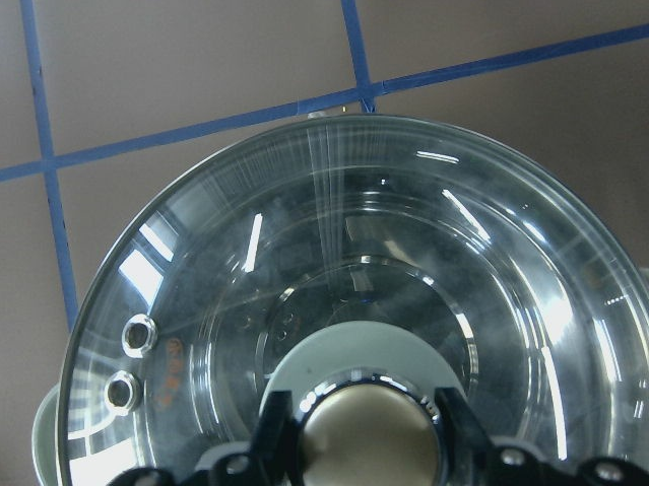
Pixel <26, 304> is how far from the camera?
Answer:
34.9 cm
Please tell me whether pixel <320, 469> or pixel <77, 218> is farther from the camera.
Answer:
pixel <77, 218>
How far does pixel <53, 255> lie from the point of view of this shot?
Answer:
35.0 cm
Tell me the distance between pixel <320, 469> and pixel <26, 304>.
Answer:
30.9 cm
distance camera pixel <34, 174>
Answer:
35.6 cm
